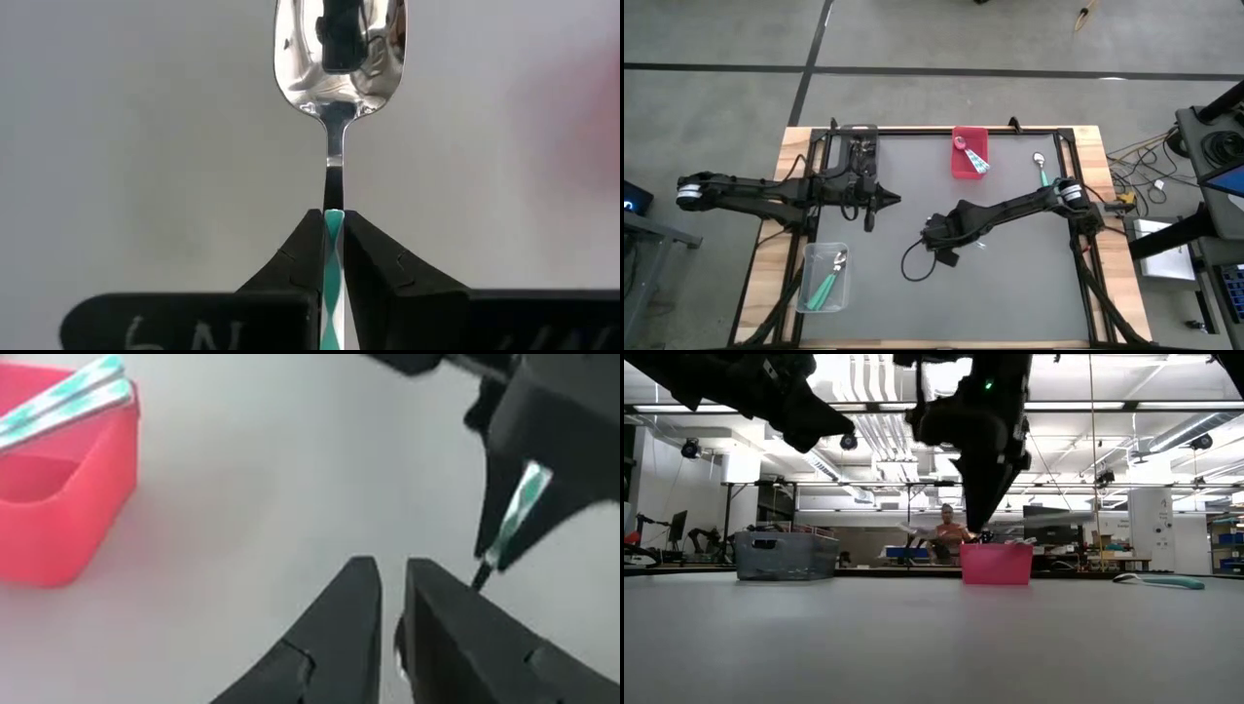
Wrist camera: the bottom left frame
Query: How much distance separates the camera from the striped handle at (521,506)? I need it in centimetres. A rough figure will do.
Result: 27 cm
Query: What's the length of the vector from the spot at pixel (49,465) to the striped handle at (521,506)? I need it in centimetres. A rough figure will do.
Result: 30 cm
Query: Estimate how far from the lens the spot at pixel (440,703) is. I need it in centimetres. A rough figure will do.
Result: 8 cm
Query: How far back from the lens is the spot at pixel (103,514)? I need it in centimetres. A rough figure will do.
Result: 38 cm
